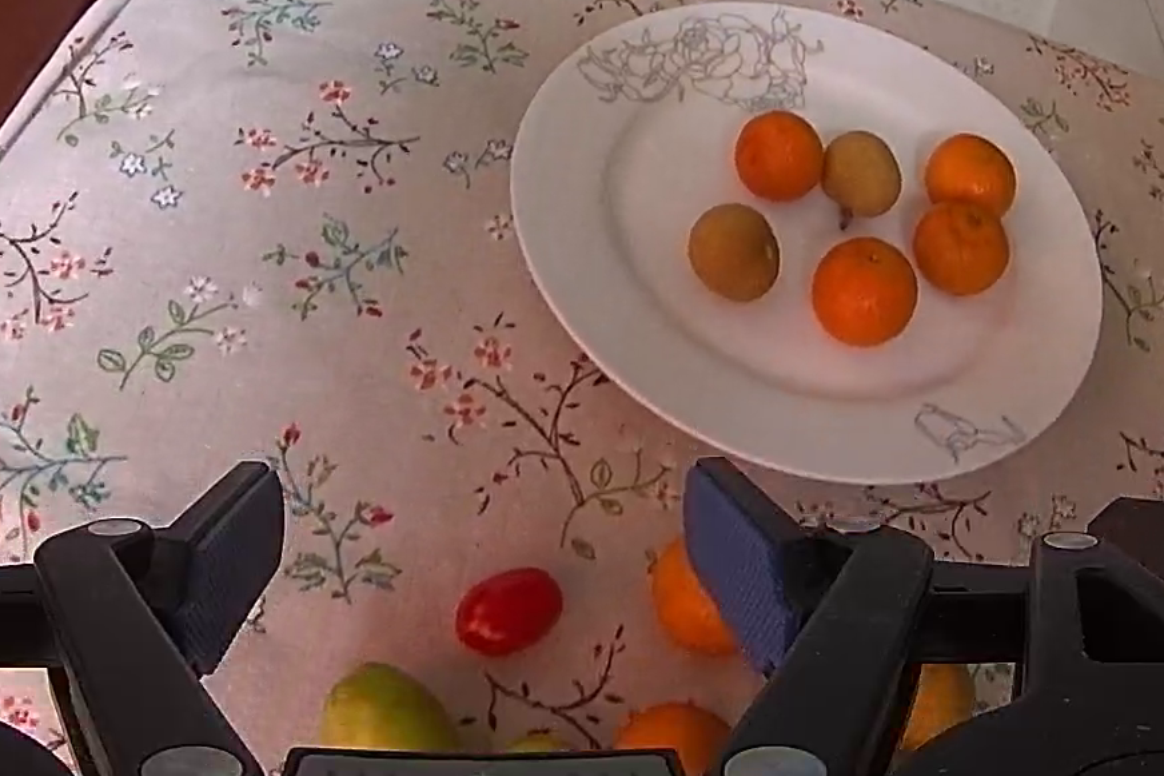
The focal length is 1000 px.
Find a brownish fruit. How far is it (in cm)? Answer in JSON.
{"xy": [733, 249], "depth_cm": 28.4}
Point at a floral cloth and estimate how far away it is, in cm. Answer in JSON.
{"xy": [235, 230], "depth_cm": 31.2}
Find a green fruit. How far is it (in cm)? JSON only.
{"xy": [377, 707], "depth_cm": 19.6}
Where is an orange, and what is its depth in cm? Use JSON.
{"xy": [866, 290], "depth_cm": 27.3}
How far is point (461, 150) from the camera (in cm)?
33.8
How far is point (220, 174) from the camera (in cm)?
32.7
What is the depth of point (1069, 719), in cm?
5.9
